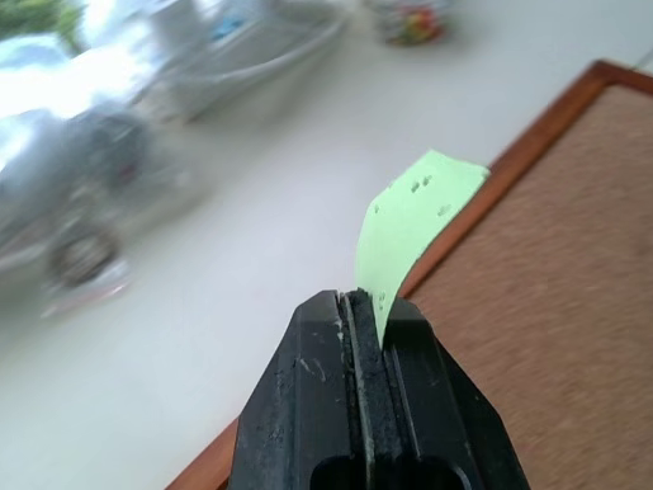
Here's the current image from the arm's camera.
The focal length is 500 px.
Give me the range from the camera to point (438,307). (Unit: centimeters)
24.2
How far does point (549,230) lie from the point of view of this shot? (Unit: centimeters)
26.3
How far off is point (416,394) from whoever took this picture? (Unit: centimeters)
6.4
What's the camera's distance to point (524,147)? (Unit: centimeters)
29.2
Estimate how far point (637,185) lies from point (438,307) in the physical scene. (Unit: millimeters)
133
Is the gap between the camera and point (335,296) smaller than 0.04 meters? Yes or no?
No.
